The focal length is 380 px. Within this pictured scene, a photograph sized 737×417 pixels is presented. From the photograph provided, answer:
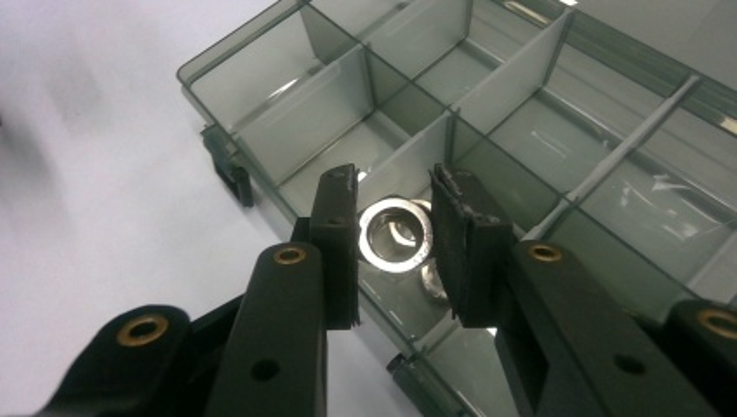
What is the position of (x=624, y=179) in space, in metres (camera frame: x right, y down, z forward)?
(0.106, -0.012, 0.155)

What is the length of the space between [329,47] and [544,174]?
4.51 inches

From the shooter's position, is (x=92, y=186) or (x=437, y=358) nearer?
(x=437, y=358)

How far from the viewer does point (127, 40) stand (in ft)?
0.786

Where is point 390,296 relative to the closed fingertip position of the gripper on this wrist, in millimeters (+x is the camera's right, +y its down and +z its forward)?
(0, 28, 37)

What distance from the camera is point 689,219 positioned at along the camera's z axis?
5.69 inches

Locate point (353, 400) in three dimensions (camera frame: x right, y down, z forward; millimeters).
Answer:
(-5, 69, 136)

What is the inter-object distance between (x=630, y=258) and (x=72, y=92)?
0.960 ft

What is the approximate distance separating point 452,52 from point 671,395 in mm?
181

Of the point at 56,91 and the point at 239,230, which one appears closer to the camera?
the point at 239,230

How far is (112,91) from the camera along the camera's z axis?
222 millimetres

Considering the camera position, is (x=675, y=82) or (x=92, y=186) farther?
(x=92, y=186)

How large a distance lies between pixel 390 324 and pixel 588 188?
7.4 cm

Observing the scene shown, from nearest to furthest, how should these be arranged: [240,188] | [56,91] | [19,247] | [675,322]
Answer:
1. [675,322]
2. [240,188]
3. [19,247]
4. [56,91]

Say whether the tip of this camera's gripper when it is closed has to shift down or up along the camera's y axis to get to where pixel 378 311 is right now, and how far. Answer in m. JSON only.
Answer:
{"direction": "down", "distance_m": 0.023}

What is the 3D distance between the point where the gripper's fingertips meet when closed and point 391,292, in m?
0.046

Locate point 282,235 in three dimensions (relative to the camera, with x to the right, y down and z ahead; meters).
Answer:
(-0.038, 0.012, 0.167)

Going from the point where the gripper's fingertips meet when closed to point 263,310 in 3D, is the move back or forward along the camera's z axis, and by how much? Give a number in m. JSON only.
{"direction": "back", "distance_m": 0.053}

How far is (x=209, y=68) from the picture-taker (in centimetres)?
16.5

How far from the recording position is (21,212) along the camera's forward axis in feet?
0.635

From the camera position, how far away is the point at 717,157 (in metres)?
0.153

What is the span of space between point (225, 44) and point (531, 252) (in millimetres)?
153

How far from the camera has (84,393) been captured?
0.156ft

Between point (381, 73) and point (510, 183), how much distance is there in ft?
0.221

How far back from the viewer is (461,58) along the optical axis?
19.2 centimetres

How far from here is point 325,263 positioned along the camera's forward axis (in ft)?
0.257

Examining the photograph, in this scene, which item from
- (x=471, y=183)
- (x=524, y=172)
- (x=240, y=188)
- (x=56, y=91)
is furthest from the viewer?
(x=56, y=91)
